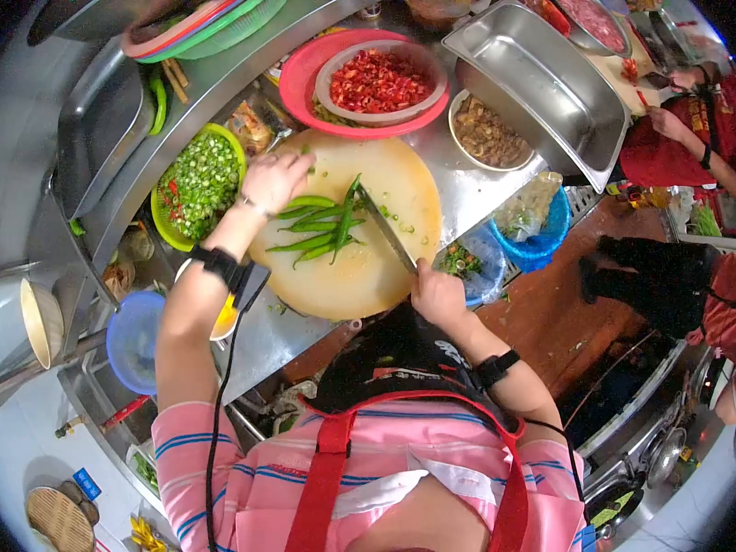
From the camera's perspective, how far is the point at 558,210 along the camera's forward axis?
35.88 inches

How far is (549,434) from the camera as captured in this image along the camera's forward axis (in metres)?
0.251

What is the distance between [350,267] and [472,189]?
275mm

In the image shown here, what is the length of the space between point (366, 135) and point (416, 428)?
377mm

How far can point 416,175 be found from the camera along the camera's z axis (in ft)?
1.552

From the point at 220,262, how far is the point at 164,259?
38.2cm

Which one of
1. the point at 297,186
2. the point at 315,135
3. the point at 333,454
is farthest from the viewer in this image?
the point at 315,135

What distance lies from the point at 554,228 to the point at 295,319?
38.96 inches

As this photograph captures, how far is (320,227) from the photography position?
49.5 centimetres

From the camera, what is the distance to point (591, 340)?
3.939 ft

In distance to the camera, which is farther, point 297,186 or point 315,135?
point 315,135

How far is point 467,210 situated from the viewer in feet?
1.675

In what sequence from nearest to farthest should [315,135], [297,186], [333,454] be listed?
[333,454] < [297,186] < [315,135]

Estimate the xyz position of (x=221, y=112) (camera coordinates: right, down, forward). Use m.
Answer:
(-0.324, -0.366, 0.489)

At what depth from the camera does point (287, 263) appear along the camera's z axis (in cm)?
51.8

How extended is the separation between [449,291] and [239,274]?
0.981ft

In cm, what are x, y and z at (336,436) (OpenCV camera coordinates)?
(-2.7, 13.9, 21.6)

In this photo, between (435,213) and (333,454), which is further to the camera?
(435,213)

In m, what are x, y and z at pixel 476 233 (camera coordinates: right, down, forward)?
(0.419, -0.167, 1.031)

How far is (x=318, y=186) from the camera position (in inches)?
19.14

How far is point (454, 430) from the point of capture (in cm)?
23.1

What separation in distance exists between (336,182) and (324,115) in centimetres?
12.7
